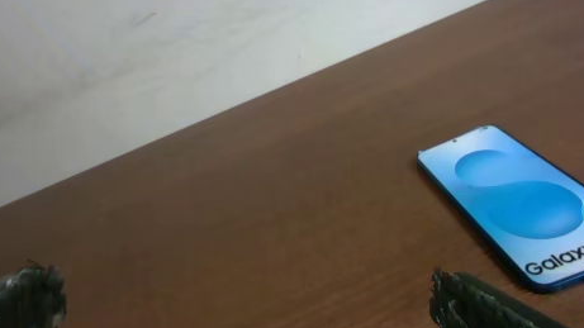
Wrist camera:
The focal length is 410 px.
Am I, at my fingertips, closer than 0.2m to the phone?
No.
